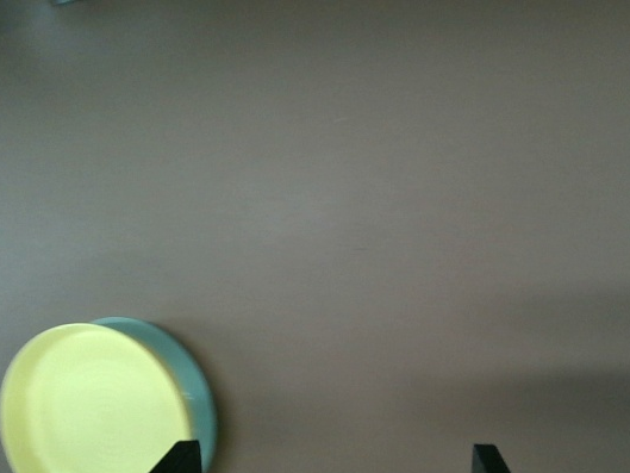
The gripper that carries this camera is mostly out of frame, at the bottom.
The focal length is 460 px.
Compared with the fingertips, the yellow plate at (92, 410) sits off to the side by twenty-four centimetres left.
The yellow plate at (92, 410) lies ahead of the gripper tips, along the gripper axis, by twenty-four centimetres.
